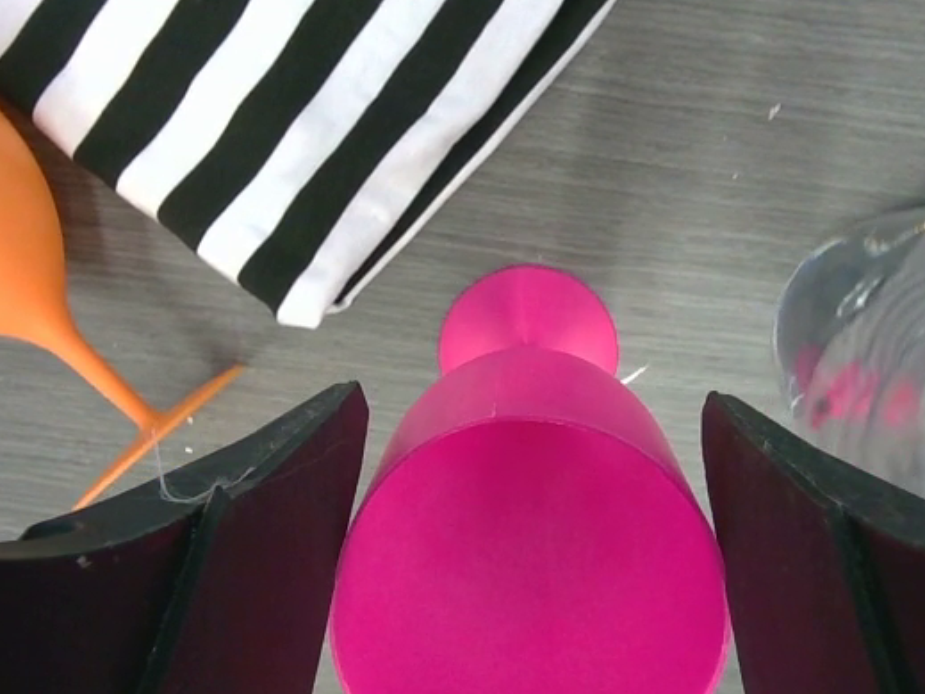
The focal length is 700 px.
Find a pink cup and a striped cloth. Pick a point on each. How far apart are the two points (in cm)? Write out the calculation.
Pink cup: at (528, 600), depth ≈ 12.6 cm
Striped cloth: at (282, 68), depth ≈ 25.5 cm
Offset in the image plane ≈ 17.1 cm
Depth offset = 25.5 - 12.6 = 12.9 cm
Straight-line distance = sqrt(offset in the image plane^2 + depth offset^2) = sqrt(17.1^2 + 12.9^2) = 21.4 cm
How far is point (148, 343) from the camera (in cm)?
29.0
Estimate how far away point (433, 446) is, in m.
0.12
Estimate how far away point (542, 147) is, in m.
0.27
